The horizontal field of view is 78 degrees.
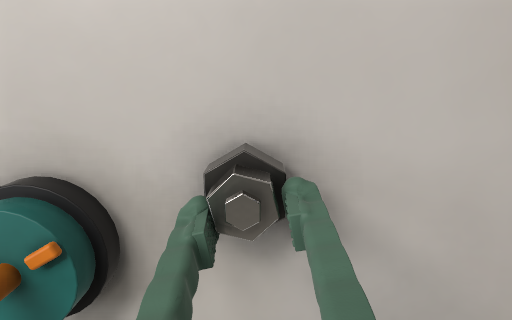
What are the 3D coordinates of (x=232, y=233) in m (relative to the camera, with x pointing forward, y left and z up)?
(0.160, 0.012, -0.037)

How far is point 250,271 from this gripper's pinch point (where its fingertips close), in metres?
0.060

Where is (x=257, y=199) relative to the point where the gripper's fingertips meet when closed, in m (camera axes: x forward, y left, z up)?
(-0.019, -0.004, 0.008)

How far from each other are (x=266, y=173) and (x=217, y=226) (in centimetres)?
3.7

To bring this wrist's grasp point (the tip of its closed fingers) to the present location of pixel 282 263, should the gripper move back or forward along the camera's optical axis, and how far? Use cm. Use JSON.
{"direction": "forward", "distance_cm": 3.6}

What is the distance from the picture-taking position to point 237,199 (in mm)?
150

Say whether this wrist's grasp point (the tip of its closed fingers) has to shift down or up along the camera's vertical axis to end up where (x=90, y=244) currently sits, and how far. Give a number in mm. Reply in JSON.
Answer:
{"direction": "down", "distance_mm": 22}

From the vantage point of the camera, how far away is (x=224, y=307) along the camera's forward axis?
0.710 ft

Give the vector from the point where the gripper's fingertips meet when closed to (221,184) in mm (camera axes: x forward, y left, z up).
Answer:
(-17, 14, 15)

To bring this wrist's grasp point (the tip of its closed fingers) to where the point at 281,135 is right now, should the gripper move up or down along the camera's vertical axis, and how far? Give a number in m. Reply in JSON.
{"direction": "up", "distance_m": 0.041}

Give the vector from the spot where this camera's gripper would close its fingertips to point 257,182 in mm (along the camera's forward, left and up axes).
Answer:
(-18, -4, 16)

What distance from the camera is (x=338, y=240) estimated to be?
11.0cm

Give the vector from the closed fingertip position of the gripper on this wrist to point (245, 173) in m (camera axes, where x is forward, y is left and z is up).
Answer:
(-0.014, 0.002, 0.020)

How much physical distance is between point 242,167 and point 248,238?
36mm

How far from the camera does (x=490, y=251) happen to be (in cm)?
20.4

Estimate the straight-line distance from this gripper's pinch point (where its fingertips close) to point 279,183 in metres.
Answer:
0.021

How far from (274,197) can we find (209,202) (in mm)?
32

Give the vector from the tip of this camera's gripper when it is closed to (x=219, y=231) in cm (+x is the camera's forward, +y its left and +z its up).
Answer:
(-1.2, 1.5, -0.9)

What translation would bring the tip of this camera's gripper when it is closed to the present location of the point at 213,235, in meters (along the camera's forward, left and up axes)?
(-0.016, 0.018, -0.010)

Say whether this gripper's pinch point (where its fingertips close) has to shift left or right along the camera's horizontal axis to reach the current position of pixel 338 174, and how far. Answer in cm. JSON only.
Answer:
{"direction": "right", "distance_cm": 5.3}
